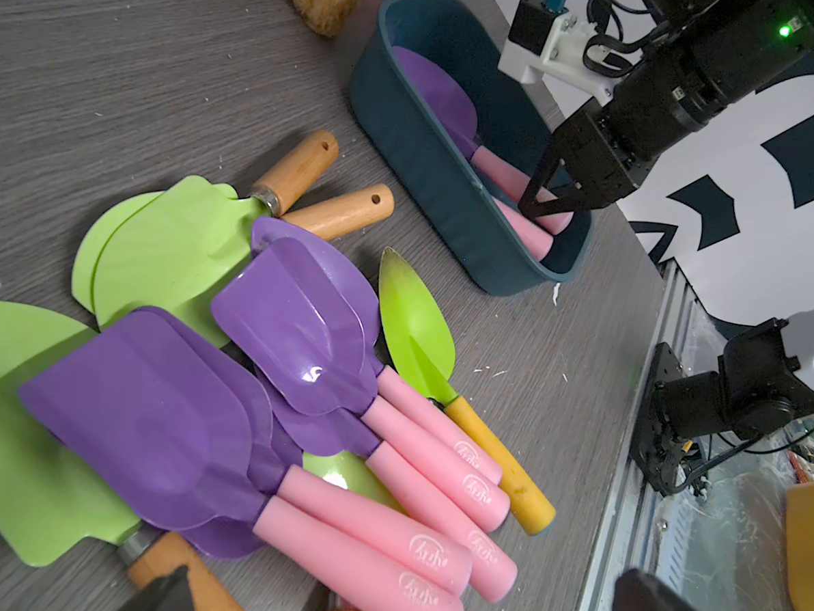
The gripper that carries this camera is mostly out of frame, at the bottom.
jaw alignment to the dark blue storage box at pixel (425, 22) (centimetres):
3 to the right and 14 up
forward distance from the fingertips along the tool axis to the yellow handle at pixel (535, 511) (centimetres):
16
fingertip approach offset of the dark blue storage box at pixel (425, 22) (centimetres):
41
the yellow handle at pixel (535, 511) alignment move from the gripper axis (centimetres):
9 to the right and 14 down
